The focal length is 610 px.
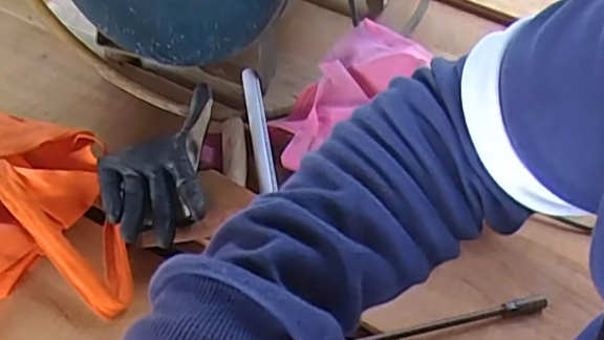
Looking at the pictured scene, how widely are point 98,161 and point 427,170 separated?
1.444 feet

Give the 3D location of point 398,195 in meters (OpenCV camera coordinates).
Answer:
(0.051, 0.013, 0.318)

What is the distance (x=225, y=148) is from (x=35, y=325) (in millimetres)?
266

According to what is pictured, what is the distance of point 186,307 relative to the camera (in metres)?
0.249

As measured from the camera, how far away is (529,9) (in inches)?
46.34

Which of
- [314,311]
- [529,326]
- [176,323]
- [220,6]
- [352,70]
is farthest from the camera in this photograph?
[352,70]

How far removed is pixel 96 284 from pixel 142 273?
0.053m

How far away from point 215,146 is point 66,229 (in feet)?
0.625

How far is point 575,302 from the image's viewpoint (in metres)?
0.621

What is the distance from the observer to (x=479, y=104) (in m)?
0.375

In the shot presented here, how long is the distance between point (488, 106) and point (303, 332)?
7.74 inches

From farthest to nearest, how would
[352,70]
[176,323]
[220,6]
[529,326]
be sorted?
[352,70], [220,6], [529,326], [176,323]

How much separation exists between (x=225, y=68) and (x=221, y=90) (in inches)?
1.26

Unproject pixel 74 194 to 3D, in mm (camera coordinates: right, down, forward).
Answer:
(-238, 26, 639)

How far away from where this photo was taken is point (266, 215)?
291mm

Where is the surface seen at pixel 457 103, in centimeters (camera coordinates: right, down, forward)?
(8.8, -3.8, 34.3)

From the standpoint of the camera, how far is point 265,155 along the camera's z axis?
2.318 feet

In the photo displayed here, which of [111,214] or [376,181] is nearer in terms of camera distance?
[376,181]

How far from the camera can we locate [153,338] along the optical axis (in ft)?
0.781

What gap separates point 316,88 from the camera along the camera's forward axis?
742mm

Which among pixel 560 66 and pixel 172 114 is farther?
pixel 172 114

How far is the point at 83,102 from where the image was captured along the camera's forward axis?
78.1 centimetres

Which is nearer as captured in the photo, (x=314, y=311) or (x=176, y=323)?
(x=176, y=323)
